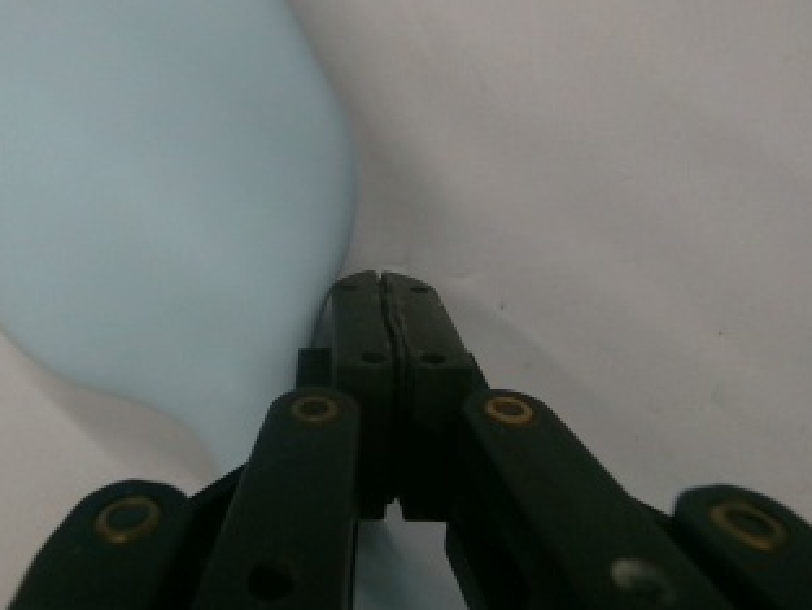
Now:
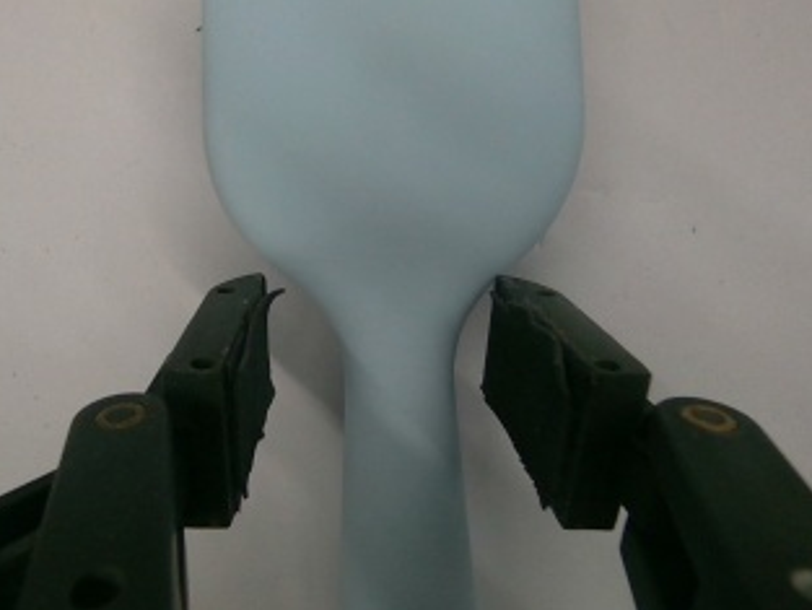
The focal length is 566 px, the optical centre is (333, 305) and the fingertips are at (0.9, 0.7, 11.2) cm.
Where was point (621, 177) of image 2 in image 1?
[426, 250]
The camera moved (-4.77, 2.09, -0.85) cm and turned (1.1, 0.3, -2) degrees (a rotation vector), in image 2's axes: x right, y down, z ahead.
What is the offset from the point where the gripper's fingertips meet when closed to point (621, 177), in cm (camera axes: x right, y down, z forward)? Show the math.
Match in image 1: (426, 250)
Lens distortion: small
Without the rotation = (426, 250) rotated by (-1.1, -0.3, 2) degrees = (424, 264)
Disparity in x = 424 - 621 = -197 px
Pixels from centre = 424 - 333 = 91 px
Depth = (focal length * move right - pixels from centre * move ahead) / disparity = (566 * (-4.77) - 91 * (-0.85)) / (-197) = (-2699.82 - (-77.35)) / (-197) = -2622.47 / (-197) = 13.3 cm
Right of the camera = (x - centre x) * depth / focal length = (621 - 333) * 13.3 / 566 = 6.8 cm
Down from the camera = (y - centre y) * depth / focal length = (177 - 305) * 13.3 / 566 = -3.0 cm
From the fingertips = (right, down, depth) - fingertips = (6.8, -3.0, 13.3) - (0.9, 0.7, 11.2) = (5.9, -3.7, 2.1) cm
Between the fingers? no
